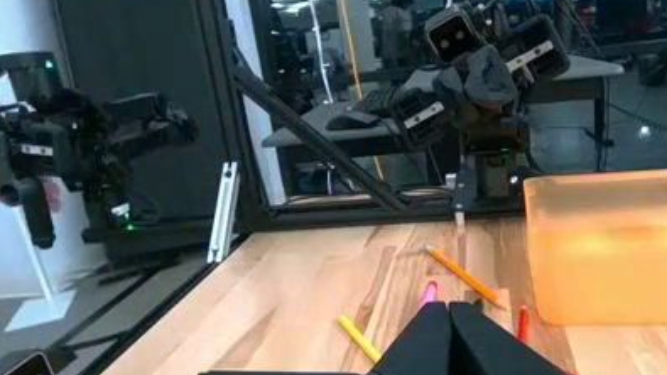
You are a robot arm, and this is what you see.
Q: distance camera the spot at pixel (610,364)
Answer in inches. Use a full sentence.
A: From where the picture was taken, the spot at pixel (610,364) is about 15.1 inches away.
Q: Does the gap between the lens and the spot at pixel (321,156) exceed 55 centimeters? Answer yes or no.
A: Yes
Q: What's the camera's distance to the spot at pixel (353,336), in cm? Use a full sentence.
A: The spot at pixel (353,336) lies at roughly 48.2 centimeters from the camera.
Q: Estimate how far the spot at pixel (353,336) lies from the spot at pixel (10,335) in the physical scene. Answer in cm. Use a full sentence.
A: A straight line from the spot at pixel (10,335) to the spot at pixel (353,336) would be 292.1 centimeters long.
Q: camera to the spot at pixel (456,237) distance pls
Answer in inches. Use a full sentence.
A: In this image, the depth of the spot at pixel (456,237) is roughly 27.0 inches.
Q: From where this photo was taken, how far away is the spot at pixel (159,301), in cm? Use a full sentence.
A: In this image, the depth of the spot at pixel (159,301) is roughly 63.8 centimeters.
